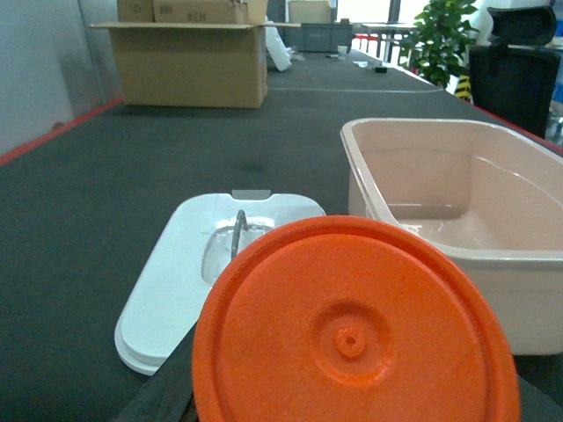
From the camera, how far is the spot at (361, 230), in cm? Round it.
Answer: 7
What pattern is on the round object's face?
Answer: concentric circles
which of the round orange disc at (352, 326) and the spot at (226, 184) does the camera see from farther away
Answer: spot at (226, 184)
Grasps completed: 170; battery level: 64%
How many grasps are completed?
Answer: 170 grasps have been completed.
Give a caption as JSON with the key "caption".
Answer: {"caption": "A round orange object in front of a white flat item and a pale open bin on a dark surface"}
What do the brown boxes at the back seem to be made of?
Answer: They seem to be made of cardboard.
